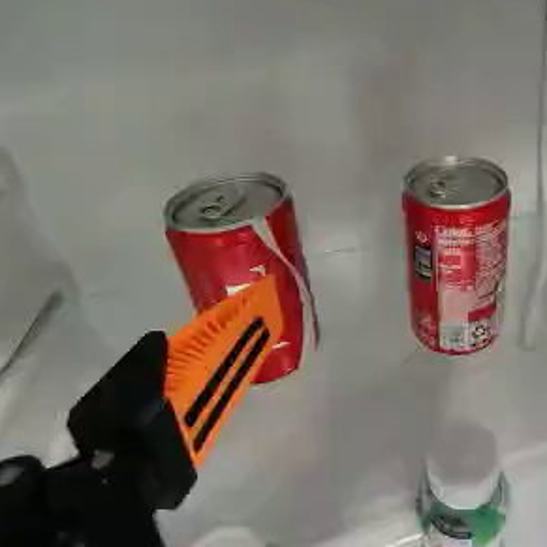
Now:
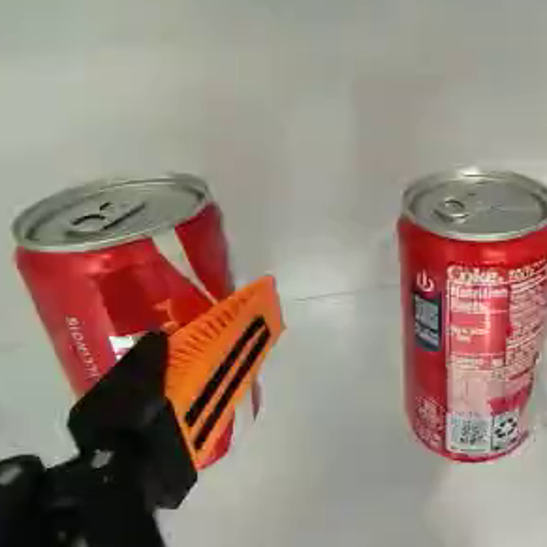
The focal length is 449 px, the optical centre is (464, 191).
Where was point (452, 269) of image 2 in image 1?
[438, 228]
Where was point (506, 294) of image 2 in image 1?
[474, 242]
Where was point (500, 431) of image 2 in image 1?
[475, 333]
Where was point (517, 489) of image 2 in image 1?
[500, 395]
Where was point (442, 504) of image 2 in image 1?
[442, 406]
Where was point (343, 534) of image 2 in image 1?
[366, 428]
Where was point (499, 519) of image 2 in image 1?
[485, 416]
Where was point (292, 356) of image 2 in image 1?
[321, 296]
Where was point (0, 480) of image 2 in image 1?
on the gripper
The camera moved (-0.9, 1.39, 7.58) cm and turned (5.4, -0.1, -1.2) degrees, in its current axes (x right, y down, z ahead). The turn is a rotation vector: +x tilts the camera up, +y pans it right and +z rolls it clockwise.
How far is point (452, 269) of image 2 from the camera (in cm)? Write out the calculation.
In image 1: (438, 228)
Lens distortion: small
Without the rotation = (438, 228) rotated by (-5.4, 0.1, 1.2) degrees = (437, 271)
Shift in x = 437 - 452 = -15 px
Pixels from centre = 437 - 464 = -27 px
Depth = (focal length × move right - pixels from centre × move ahead) / shift = (449 × (-0.9) - (-27) × 7.58) / (-15) = (-404.1 - (-204.66)) / (-15) = -199.44 / (-15) = 13.3 cm
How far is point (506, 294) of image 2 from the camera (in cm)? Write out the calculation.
In image 1: (474, 242)
Lens distortion: small
Without the rotation = (474, 242) rotated by (-5.4, 0.1, 1.2) degrees = (473, 286)
Shift in x = 473 - 506 = -33 px
Pixels from centre = 473 - 464 = 9 px
Depth = (focal length × move right - pixels from centre × move ahead) / shift = (449 × (-0.9) - 9 × 7.58) / (-33) = (-404.1 - 68.22) / (-33) = -472.32 / (-33) = 14.3 cm
